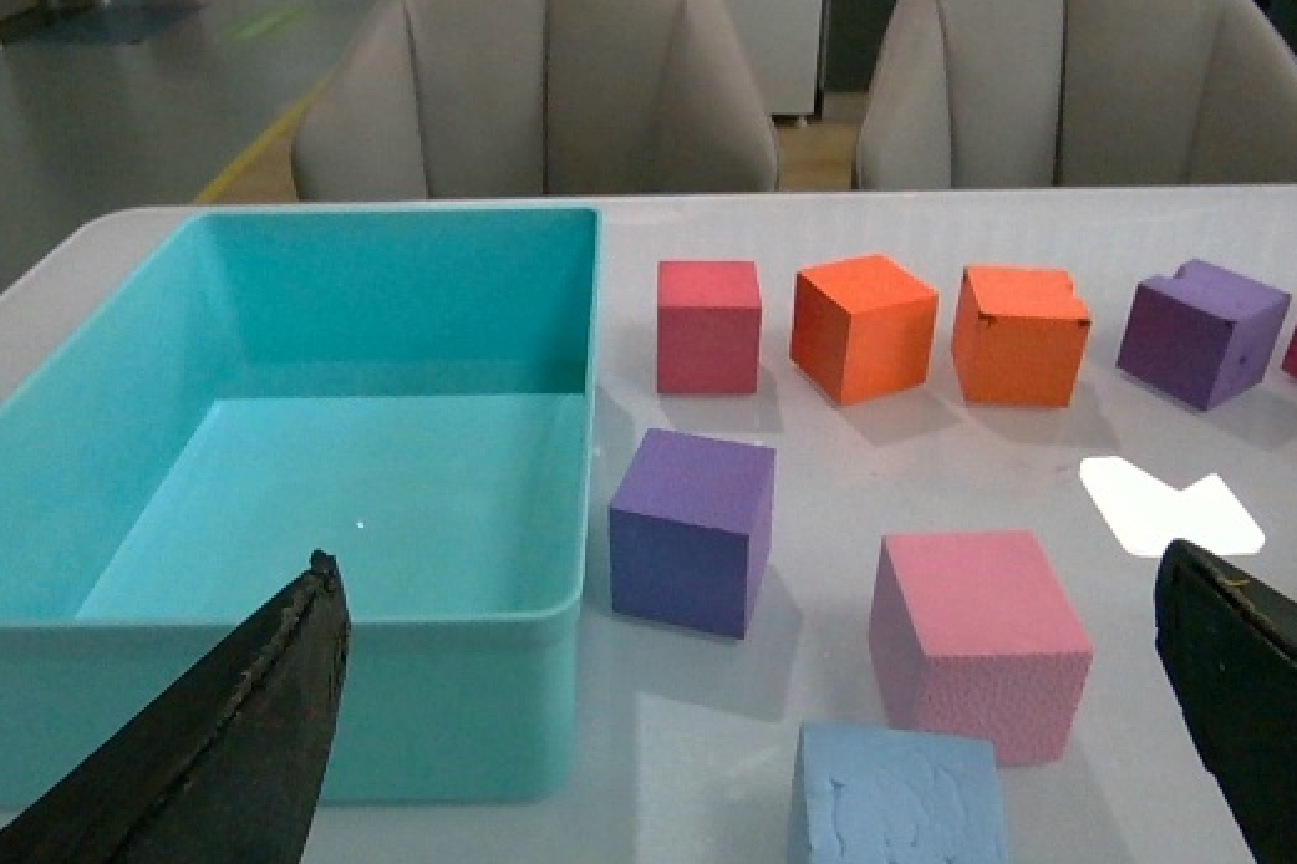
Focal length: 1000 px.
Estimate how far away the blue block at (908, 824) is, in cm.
28.3
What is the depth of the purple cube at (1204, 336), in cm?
55.6
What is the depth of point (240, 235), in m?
0.571
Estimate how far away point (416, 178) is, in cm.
99.5
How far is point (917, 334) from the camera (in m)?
0.565
